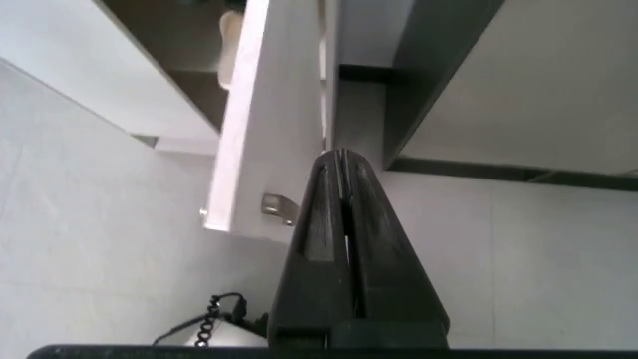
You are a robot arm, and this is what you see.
Give me the range from the camera to the spot at pixel (594, 310). (in inches)
From the lens, the spot at pixel (594, 310) is about 36.9 in away.
depth of the spot at pixel (548, 266)
(in inches)
Measured from the camera, the spot at pixel (548, 266) is 37.5 in away.
What's the camera depth reading for the spot at pixel (552, 289) in inches?
Looking through the camera, the spot at pixel (552, 289) is about 37.2 in away.
